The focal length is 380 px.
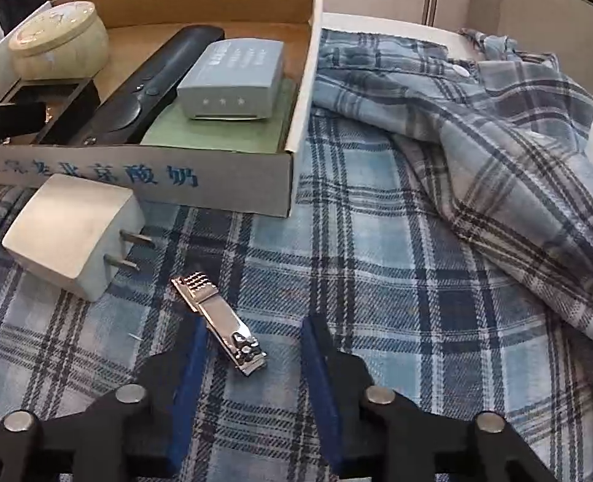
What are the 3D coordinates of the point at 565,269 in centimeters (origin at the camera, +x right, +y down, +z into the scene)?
(11.3, 1.3, 12.8)

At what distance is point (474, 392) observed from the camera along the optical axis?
120 millimetres

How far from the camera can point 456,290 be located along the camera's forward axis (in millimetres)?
144

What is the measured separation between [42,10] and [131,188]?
238 mm

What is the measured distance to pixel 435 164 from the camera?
174mm

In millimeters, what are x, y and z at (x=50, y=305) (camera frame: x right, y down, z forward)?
(-102, 28, 132)

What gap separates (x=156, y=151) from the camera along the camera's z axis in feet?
0.431

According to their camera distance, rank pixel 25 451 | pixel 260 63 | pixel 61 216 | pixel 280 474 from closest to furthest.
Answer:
pixel 25 451 < pixel 280 474 < pixel 61 216 < pixel 260 63

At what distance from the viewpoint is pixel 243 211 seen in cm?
16.1

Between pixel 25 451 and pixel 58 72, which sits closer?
pixel 25 451

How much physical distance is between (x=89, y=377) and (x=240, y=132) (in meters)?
0.129

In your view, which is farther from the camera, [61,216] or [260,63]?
[260,63]

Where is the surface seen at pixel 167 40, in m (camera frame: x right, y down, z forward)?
(-0.085, -0.138, 0.222)

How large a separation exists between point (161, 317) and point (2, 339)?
0.245 feet

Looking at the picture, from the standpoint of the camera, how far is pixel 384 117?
0.617 feet

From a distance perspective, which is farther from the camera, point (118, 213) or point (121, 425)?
point (118, 213)

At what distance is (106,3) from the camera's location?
0.238m

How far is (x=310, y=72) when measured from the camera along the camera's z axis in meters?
0.153

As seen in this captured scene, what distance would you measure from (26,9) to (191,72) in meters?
1.435

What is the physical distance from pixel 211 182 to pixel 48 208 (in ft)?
0.237

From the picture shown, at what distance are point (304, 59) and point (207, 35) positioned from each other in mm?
69

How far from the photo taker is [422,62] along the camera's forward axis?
8.46 inches

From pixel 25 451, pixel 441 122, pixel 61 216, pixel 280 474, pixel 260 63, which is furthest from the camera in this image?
pixel 260 63
